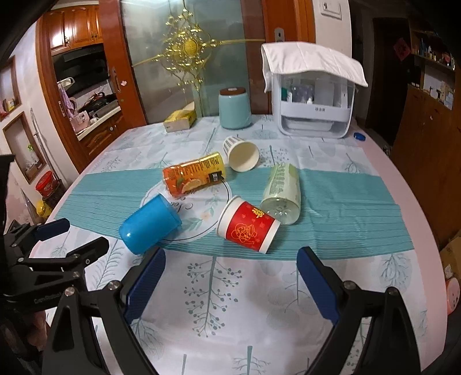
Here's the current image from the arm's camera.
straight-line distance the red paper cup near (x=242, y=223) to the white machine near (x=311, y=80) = 46.0 centimetres.
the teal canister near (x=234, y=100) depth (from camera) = 49.0 centimetres.
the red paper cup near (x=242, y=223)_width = 7.7 centimetres.
